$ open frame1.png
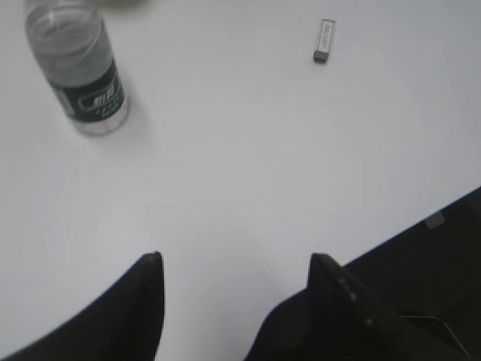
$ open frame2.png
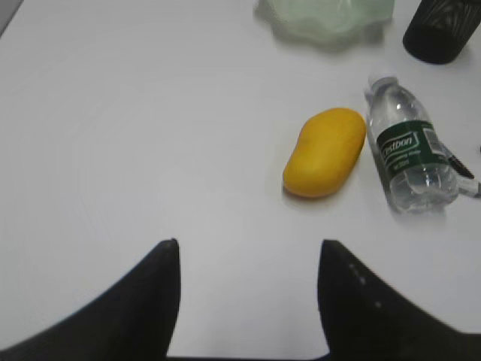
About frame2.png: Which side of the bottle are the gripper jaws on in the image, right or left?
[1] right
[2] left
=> 2
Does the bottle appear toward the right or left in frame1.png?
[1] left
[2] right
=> 1
